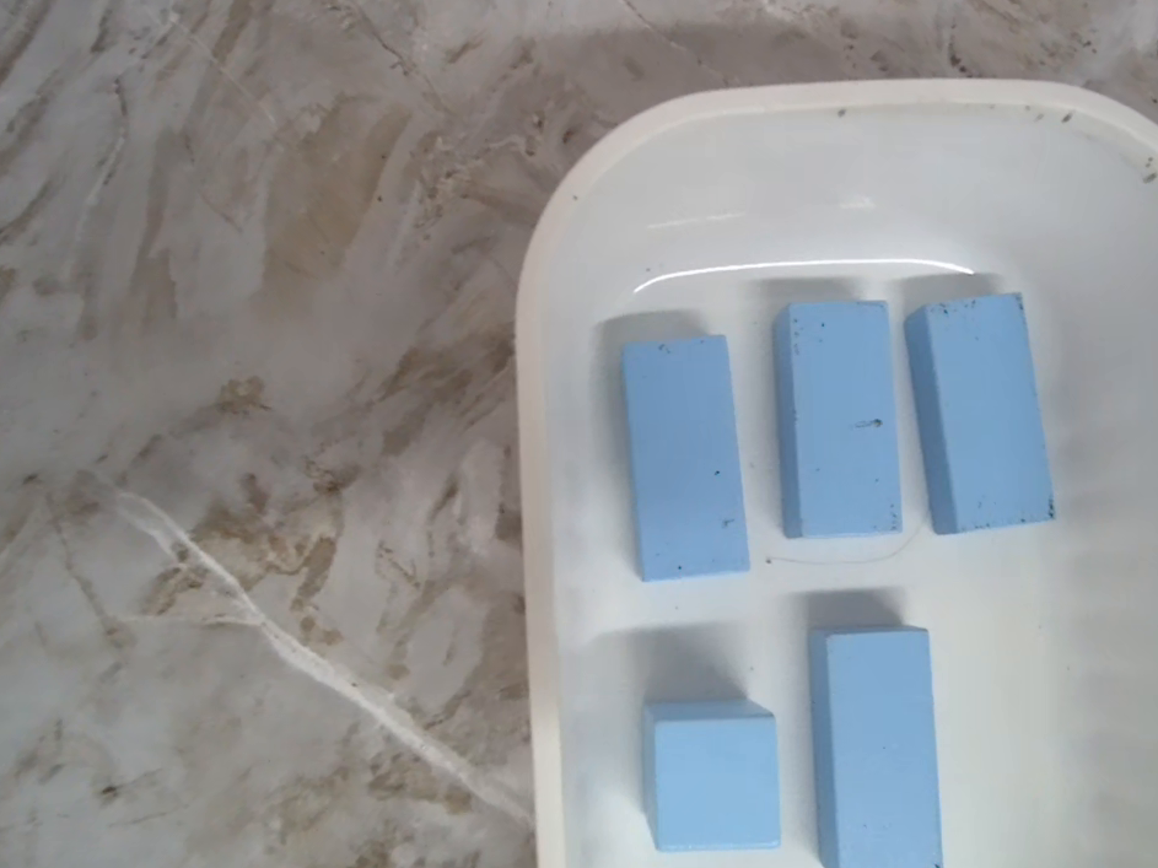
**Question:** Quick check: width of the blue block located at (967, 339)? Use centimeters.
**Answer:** approx. 3.2 centimeters

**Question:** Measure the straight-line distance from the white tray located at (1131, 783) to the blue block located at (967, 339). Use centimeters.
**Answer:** approx. 11.9 centimeters

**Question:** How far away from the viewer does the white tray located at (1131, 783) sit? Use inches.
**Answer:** approx. 8.7 inches

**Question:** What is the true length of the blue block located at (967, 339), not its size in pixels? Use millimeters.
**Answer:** approx. 59 millimeters

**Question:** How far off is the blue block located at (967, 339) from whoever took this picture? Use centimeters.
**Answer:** approx. 22.7 centimeters

